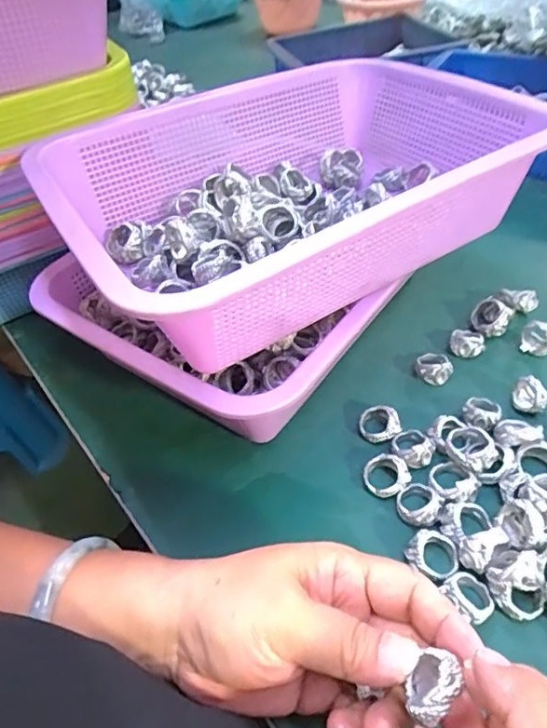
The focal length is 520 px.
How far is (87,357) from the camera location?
424mm

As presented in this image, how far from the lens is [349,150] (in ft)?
1.510

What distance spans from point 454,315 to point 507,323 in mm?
47

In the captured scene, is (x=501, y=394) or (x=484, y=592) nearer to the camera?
(x=484, y=592)

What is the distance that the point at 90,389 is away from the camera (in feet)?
1.334

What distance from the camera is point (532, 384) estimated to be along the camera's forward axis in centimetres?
34.9

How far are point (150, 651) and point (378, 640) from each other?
0.310 feet

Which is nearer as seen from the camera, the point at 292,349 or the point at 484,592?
the point at 484,592

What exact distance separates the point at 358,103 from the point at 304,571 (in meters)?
0.392

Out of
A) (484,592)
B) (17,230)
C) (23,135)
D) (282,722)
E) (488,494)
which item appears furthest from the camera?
(17,230)

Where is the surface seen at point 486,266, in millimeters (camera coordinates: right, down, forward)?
(198, -90, 476)

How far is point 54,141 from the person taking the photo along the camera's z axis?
1.132 feet

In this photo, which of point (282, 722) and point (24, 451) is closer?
point (282, 722)

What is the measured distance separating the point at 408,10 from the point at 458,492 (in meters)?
0.829

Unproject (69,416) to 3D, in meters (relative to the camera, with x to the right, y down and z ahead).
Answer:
(-0.152, 0.039, 0.391)

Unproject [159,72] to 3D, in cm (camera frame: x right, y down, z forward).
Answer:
(-18.9, -48.7, 86.1)

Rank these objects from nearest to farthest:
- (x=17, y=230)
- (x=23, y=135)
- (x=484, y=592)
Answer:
(x=484, y=592) → (x=23, y=135) → (x=17, y=230)

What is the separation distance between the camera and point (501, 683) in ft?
0.505

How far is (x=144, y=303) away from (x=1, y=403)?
1079 millimetres

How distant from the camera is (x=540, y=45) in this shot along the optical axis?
2.085 feet

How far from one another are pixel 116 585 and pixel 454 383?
271mm

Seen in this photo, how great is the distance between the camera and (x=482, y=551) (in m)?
0.276

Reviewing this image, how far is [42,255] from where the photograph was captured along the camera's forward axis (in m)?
0.414
